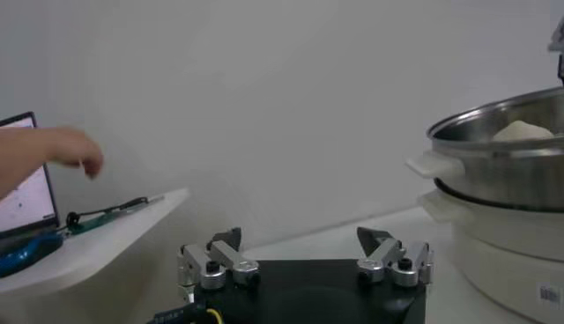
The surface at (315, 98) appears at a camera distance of 66 cm.
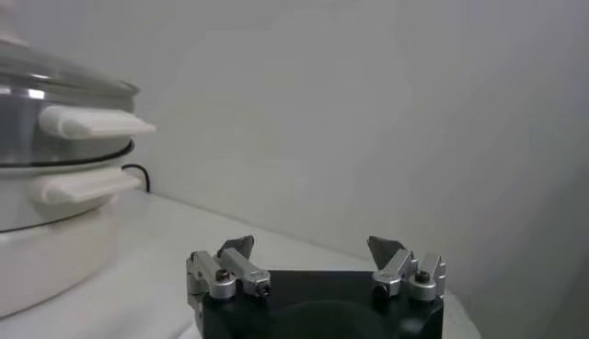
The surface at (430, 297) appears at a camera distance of 15 cm.
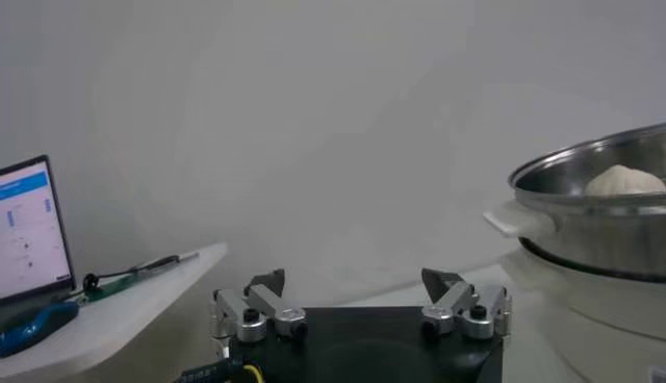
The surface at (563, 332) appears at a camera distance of 37 cm.
